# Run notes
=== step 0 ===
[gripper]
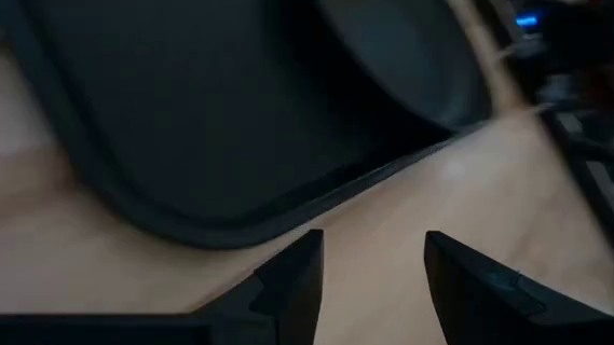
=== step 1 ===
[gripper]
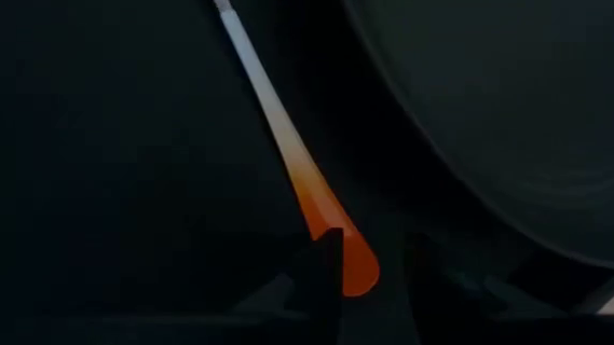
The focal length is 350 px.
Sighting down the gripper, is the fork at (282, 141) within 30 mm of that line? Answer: nope
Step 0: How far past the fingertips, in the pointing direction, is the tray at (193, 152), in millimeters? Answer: 85 mm
